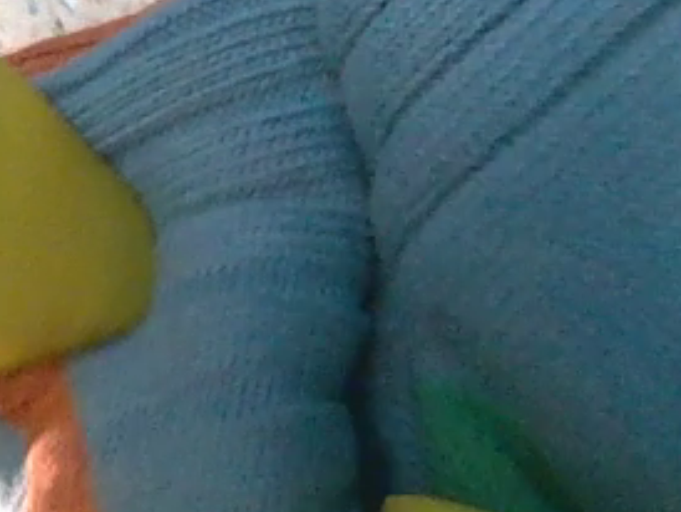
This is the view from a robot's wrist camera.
Q: What's the distance to the surface at [118, 242] from the camera position?
A: 10.2 cm
Q: Tell me the distance from the viewpoint to the surface at [438, 157].
A: 10.6 cm
Q: Taking 20 cm as the threshold, is the grey-blue sock located at [615, 80] beyond it from the camera?
A: no
Q: So is the surface at [461, 70] further from the camera than 8.4 cm, would you say?
A: yes
Q: what is distance of the surface at [65, 137] to the camera
A: 10.1 cm
Q: How far is the surface at [503, 90] from me, looking through this camera?
A: 10.3 cm
